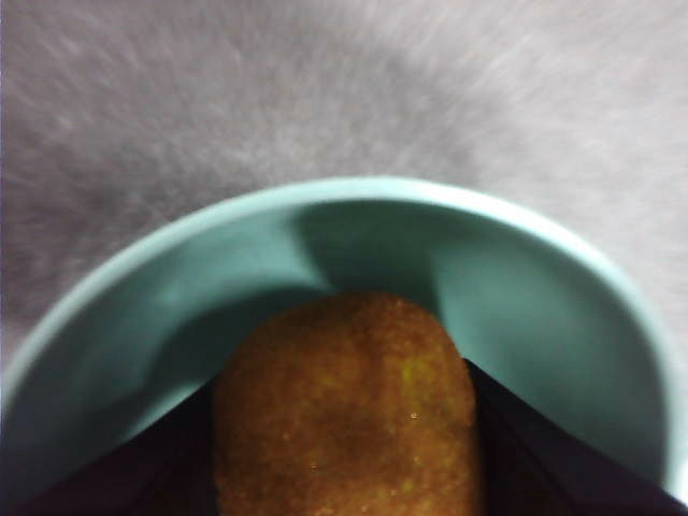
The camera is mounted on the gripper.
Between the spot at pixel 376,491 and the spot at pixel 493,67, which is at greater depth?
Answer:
the spot at pixel 493,67
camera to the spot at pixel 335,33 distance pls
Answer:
11.9 cm
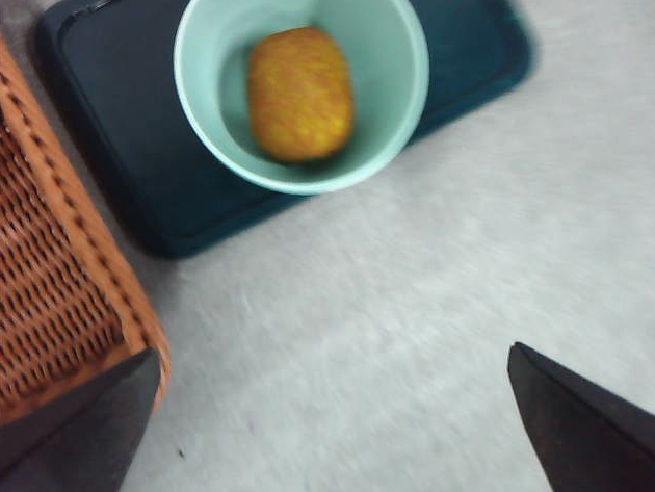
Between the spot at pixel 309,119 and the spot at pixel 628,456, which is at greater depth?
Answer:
the spot at pixel 309,119
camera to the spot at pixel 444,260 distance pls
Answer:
29.2 cm
